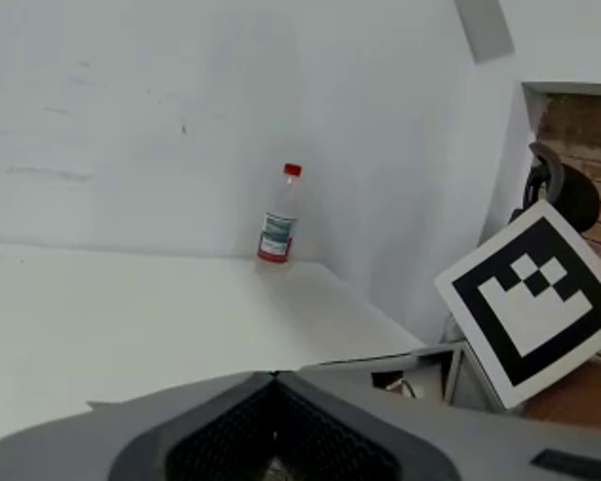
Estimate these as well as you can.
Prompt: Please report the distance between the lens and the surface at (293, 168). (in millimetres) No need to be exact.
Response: 537

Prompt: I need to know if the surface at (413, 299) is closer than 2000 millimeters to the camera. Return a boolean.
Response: True

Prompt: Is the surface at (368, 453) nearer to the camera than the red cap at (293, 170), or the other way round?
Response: surface at (368, 453)

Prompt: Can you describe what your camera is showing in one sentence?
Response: A clear bottle with a red cap stands on a white surface against a white wall, with a tilted black-and-white marker board to the right and the dark gripper at the bottom edge.

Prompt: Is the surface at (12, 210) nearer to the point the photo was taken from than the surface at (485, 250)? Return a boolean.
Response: False

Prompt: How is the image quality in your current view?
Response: Brightly lit but slightly blurry.

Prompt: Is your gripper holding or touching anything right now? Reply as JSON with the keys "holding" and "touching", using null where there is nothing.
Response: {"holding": null, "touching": null}

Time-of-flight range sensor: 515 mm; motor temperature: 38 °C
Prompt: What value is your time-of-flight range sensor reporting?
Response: My time-of-flight range sensor reads 515 mm.

